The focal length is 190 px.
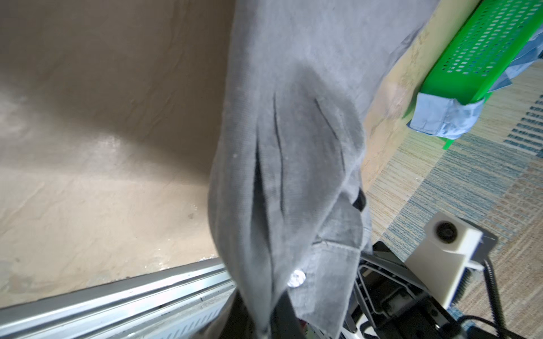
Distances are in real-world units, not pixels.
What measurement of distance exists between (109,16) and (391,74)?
0.34m

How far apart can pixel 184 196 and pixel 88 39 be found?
0.10m

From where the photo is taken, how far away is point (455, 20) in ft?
1.15

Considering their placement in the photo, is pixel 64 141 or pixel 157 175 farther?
pixel 157 175

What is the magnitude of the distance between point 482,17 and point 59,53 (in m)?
0.62

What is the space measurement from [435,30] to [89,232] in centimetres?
50.6

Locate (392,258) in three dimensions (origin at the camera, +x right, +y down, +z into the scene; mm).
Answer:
(149, 100, 213)

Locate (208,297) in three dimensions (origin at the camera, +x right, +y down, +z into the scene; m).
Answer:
(-0.073, 0.176, 0.268)

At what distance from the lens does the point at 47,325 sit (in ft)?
0.44

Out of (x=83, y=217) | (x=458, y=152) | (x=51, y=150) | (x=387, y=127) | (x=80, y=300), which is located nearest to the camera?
(x=51, y=150)

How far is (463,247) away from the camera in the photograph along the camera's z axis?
184mm

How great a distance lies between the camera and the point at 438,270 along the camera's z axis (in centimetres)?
20.0

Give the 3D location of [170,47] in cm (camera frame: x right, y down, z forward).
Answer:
(-4.7, -5.6, 9.8)

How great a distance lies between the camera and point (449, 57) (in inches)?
14.88

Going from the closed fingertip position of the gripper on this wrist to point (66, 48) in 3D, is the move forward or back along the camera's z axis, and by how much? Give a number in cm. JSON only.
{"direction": "back", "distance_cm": 1.8}

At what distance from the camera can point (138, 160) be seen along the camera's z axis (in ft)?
0.38

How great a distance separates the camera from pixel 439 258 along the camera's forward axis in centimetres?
20.2

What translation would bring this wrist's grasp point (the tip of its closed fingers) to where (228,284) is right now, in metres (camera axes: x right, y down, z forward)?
(-0.049, 0.123, 0.197)

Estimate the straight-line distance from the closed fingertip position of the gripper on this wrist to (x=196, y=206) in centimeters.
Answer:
9.2

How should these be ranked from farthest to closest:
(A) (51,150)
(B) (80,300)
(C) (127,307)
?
(C) (127,307), (B) (80,300), (A) (51,150)

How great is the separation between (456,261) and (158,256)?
287mm

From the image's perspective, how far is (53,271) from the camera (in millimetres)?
117

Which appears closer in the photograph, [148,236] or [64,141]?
[64,141]

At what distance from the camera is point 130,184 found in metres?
0.12

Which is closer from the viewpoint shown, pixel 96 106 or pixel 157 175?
pixel 96 106

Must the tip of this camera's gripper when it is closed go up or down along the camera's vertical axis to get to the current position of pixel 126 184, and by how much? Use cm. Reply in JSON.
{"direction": "up", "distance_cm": 3.9}

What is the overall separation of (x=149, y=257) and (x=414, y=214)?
2.334 feet
